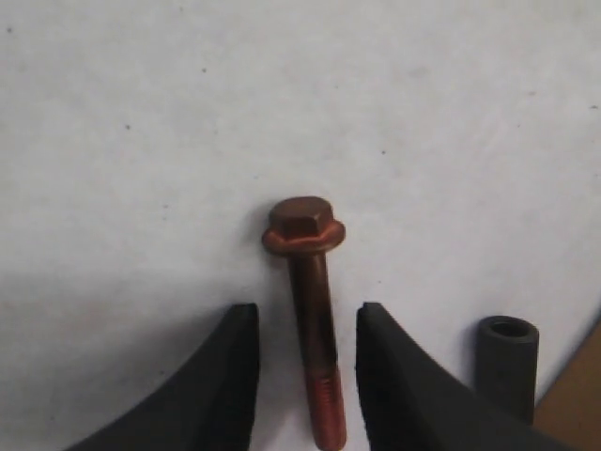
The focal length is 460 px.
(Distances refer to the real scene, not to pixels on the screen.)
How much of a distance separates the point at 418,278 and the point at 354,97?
0.057 metres

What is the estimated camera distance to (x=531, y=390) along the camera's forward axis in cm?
14.5

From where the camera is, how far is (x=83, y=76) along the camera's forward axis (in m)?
0.093

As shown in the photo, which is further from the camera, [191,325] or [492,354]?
[492,354]

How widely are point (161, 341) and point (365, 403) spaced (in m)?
0.052

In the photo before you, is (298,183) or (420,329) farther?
(420,329)

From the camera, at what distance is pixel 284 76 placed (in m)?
0.110

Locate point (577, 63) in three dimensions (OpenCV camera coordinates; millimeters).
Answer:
(87, -46, 148)

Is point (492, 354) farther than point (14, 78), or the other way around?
point (492, 354)

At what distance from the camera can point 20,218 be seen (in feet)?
0.305

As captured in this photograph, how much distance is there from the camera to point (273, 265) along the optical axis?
118 millimetres

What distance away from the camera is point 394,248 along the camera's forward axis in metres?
0.133

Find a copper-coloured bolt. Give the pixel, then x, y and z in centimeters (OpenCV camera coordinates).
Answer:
[309,301], at (0.1, 2.2, 10.9)

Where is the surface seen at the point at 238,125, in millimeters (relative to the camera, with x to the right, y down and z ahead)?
(-15, -19, 108)

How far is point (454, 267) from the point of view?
0.470 feet

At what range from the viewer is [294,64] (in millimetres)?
111

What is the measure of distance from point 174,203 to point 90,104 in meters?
0.026

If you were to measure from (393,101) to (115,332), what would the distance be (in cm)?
8.9
